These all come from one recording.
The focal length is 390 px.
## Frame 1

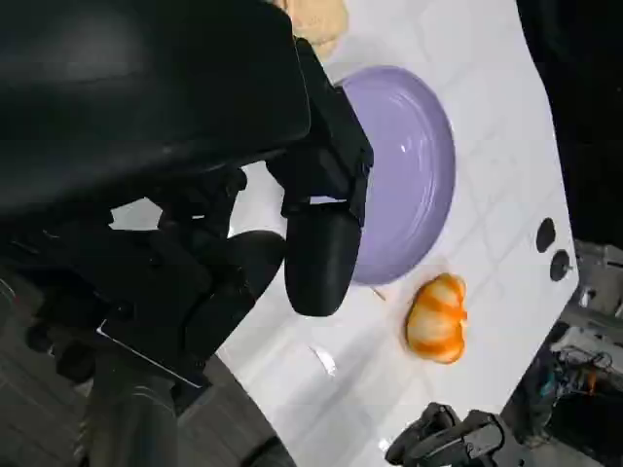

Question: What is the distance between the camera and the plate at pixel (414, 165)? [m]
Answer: 0.392 meters

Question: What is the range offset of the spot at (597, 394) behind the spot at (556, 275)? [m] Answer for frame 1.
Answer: 1.167 meters

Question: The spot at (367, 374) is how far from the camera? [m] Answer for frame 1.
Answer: 0.416 meters

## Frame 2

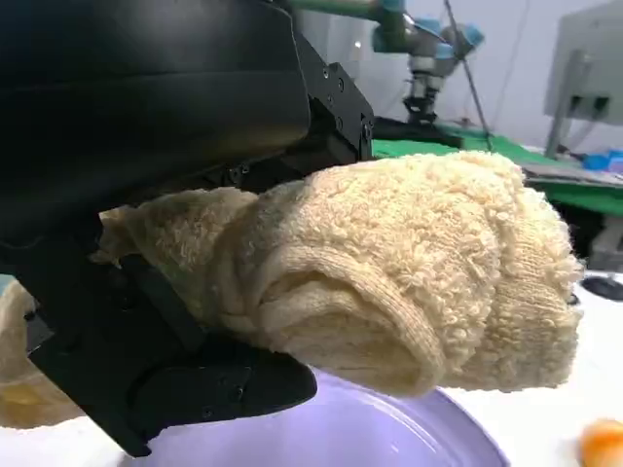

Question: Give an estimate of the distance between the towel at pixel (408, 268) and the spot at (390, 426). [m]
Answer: 0.202 meters

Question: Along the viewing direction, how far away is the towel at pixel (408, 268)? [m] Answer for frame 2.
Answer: 0.077 meters

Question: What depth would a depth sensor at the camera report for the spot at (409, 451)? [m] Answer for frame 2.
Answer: 0.225 meters

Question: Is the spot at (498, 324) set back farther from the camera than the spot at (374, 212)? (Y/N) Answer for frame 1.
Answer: Y

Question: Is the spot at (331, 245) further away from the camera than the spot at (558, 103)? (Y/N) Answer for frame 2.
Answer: N

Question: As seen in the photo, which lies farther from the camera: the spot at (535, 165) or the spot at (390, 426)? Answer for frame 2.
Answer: the spot at (535, 165)

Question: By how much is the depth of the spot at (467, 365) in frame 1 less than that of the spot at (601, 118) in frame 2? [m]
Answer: 0.602 meters

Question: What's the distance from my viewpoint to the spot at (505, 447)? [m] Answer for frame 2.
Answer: 0.243 meters

